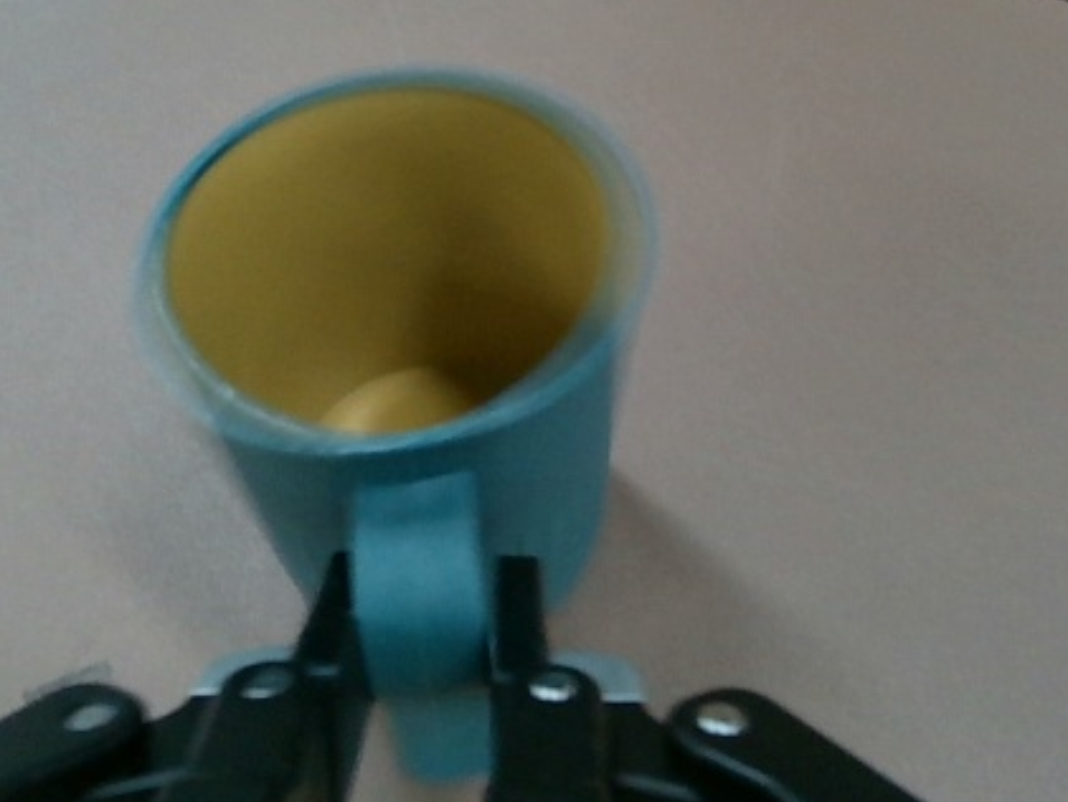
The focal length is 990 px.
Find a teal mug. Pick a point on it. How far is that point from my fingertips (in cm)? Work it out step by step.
Where the fingertips would meet: at (433, 652), depth ≈ 16.4 cm
Teal mug: at (394, 275), depth ≈ 21.2 cm
Forward = object depth − fingertip depth = 21.2 − 16.4 = 4.8 cm
Right of the fingertips ≈ -1.1 cm
Down from the fingertips ≈ -6.3 cm
Straight-line distance = √(forward² + right² + down²) = √(4.8² + (-1.1)² + (-6.3)²) = 8.0 cm
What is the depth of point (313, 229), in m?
0.20
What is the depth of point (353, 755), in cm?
14.0
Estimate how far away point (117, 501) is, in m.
0.25
